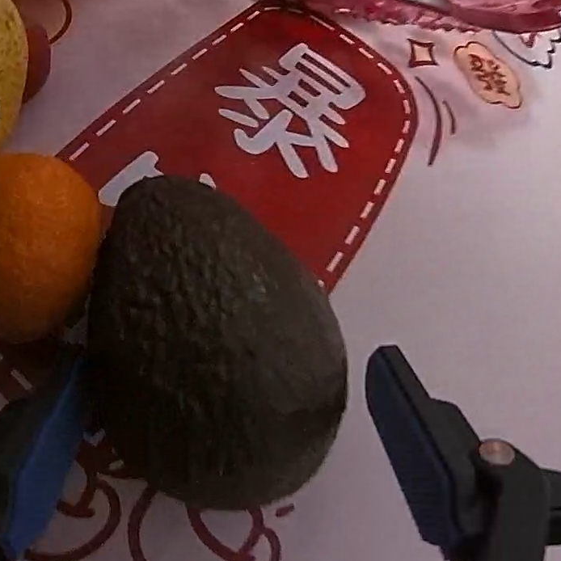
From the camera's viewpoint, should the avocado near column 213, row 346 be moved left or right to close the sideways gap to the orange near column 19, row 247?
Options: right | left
left
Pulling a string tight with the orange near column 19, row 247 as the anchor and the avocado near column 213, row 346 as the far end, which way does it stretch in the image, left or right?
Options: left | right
right
